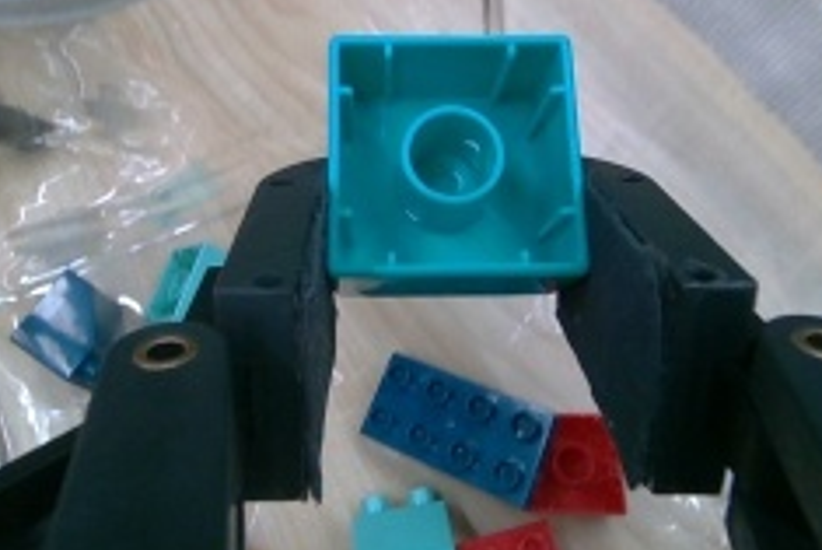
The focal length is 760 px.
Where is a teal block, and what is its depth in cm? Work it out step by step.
Pixel: (404, 534)
Endpoints: (355, 535), (452, 535)
Span in the image = 452 - 355 = 97 px
Physical span ≈ 3.1 cm
Depth = focal length * physical span / span in the image = 760 * 3.1 / 97 = 24.3 cm
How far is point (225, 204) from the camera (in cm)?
32.5
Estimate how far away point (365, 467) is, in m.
0.274
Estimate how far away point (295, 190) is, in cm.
9.4
